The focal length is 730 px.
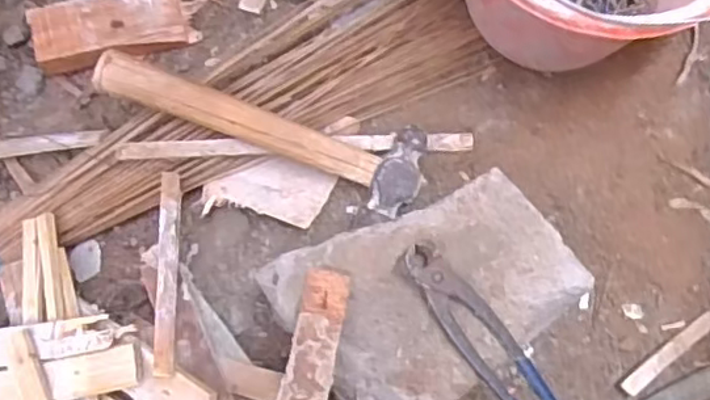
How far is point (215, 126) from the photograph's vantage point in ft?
2.028

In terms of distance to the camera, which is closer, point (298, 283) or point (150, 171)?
point (298, 283)

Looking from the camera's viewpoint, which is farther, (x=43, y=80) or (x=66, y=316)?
(x=43, y=80)

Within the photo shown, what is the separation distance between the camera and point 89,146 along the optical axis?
647mm

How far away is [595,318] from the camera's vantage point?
67.2 cm

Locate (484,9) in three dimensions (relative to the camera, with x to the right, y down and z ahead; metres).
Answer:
(0.123, -0.180, 0.682)

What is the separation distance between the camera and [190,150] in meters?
0.640

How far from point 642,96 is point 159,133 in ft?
1.513

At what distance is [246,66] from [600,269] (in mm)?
393

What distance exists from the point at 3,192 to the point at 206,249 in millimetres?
204

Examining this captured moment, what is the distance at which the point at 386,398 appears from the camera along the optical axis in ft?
1.735

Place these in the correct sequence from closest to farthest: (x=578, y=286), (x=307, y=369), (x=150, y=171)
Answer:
(x=307, y=369) → (x=578, y=286) → (x=150, y=171)

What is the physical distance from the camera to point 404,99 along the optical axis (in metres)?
0.698

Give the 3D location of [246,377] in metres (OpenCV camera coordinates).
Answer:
(-0.090, 0.146, 0.609)

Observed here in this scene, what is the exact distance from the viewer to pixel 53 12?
696 millimetres

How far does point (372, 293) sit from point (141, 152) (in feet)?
0.792

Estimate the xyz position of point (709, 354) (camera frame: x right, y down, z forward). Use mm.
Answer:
(323, 141, 666)

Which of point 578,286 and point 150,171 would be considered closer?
point 578,286

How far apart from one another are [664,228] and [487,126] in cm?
19.3

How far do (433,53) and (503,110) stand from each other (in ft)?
0.291

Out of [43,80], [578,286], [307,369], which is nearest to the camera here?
[307,369]

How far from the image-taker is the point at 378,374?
1.745 feet

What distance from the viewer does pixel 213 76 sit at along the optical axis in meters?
0.714
